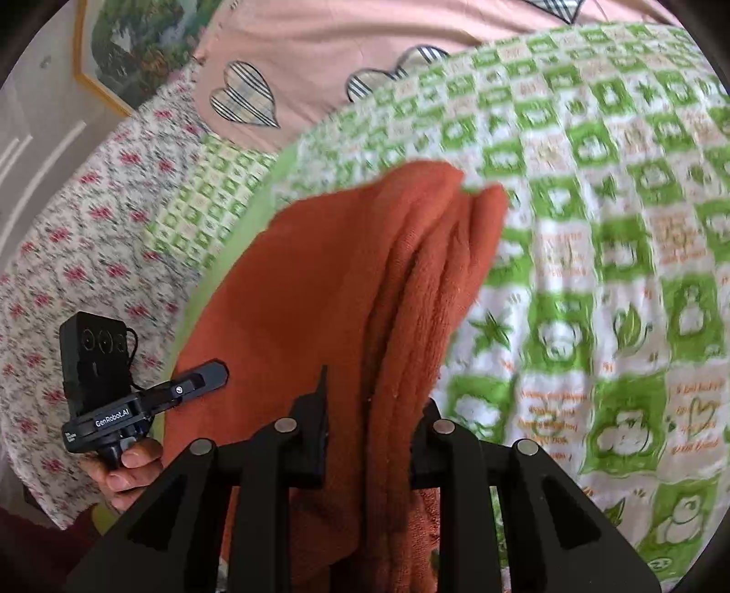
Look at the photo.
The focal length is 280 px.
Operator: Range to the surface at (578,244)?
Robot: 4.9 inches.
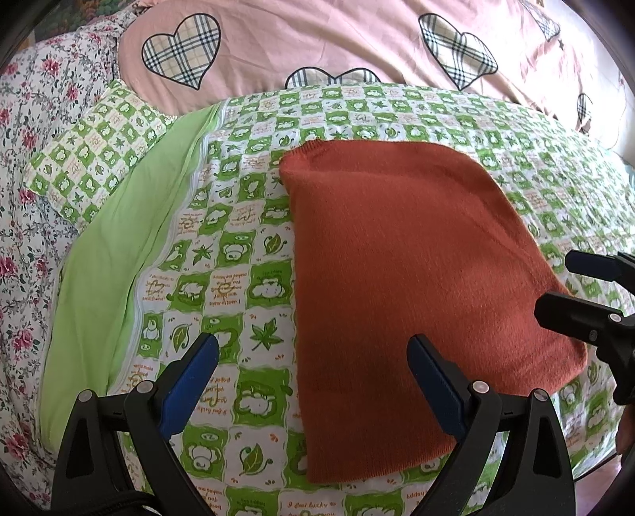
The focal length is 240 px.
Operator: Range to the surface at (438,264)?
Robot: 6.1 inches.
